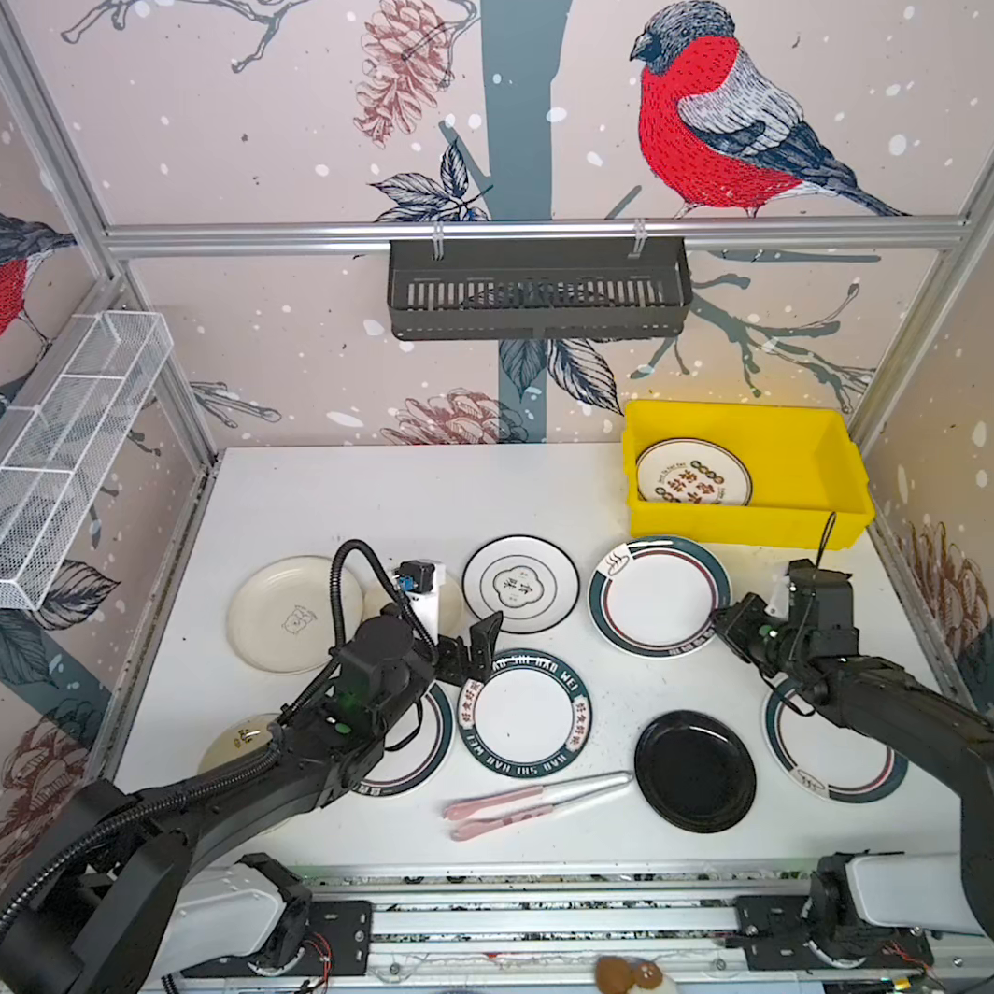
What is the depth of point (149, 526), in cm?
113.7
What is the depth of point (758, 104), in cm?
87.1
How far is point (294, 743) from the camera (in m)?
0.599
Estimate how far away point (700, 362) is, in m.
1.180
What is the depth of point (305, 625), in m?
1.010
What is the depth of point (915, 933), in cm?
74.4
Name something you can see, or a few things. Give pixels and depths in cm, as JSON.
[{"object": "white wire mesh basket", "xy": [54, 447], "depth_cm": 82.2}, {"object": "aluminium frame top bar", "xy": [383, 244], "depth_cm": 94.4}, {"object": "pink white utensil", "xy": [454, 810], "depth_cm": 82.1}, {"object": "aluminium rail base", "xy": [538, 940], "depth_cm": 75.4}, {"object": "black hanging wire basket", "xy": [440, 297], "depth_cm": 96.7}]
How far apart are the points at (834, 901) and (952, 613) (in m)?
0.551
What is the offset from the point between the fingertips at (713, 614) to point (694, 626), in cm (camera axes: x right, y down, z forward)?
-2.2, 1.9, 1.3
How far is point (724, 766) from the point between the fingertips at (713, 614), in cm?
19.6
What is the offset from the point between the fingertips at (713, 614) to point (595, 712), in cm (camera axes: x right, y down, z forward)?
-16.6, 12.7, -2.7
